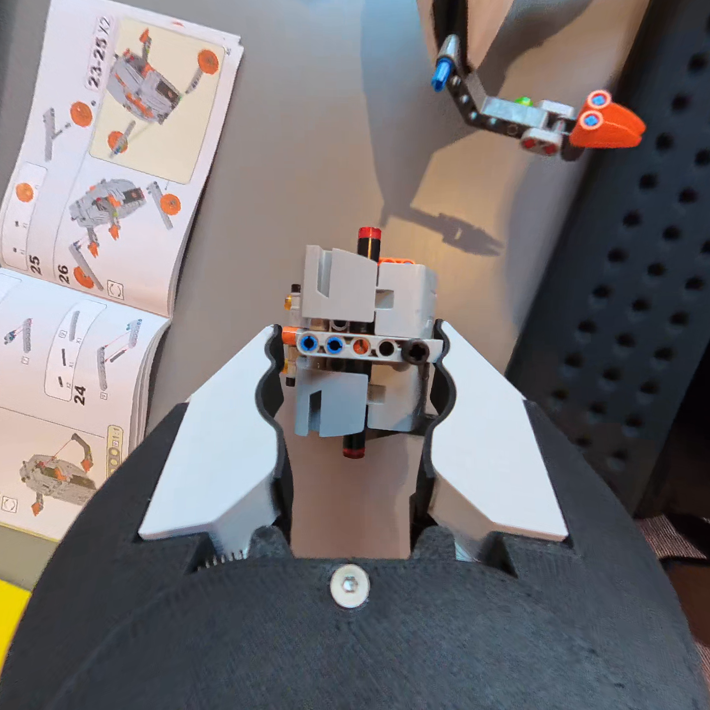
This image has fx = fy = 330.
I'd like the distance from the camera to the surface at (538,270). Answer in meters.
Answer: Seen from the camera, the surface at (538,270) lies at a depth of 0.212 m.
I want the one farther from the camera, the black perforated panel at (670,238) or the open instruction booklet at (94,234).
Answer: Depth comparison of the black perforated panel at (670,238) and the open instruction booklet at (94,234): the farther is the open instruction booklet.
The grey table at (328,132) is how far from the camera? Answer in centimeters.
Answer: The distance from the camera to the grey table at (328,132) is 21.4 cm.
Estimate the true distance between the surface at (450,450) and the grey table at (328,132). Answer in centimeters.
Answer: The grey table at (328,132) lies at a distance from the surface at (450,450) of about 21.9 cm.
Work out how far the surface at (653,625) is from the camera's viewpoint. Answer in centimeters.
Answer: Along the camera's viewing axis, the surface at (653,625) is 4.8 cm out.
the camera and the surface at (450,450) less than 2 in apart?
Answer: No.
